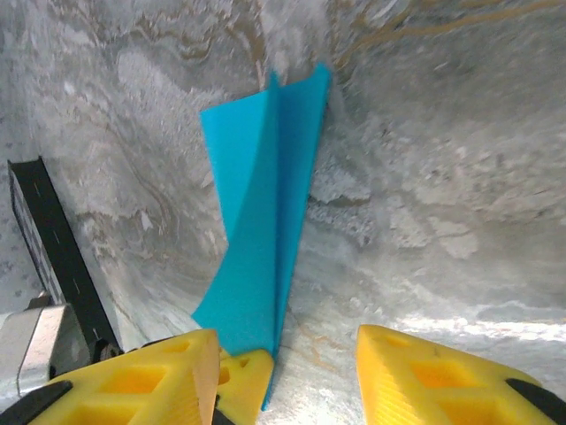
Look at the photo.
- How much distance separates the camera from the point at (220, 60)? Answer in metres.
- The depth is 0.172 metres.
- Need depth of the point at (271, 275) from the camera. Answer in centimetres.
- Around 17.2 centimetres.
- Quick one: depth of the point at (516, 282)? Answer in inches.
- Somewhere near 4.0 inches.
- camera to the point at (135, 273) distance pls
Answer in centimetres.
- The depth is 35.8 centimetres.
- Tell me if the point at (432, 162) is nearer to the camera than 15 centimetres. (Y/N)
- Y
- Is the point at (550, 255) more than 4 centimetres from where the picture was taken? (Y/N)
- Y
